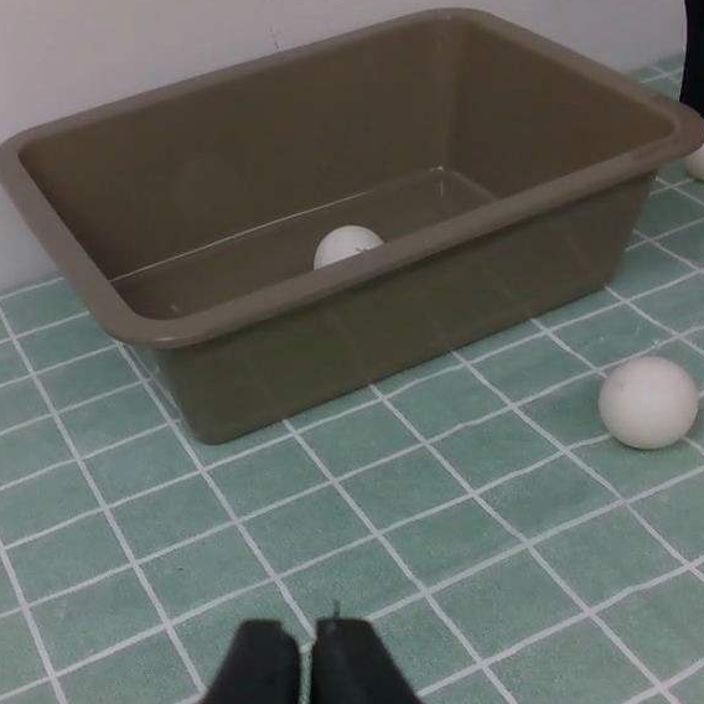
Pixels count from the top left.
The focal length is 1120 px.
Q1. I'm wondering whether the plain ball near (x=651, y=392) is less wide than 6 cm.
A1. yes

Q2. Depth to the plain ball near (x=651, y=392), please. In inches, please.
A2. about 19 in

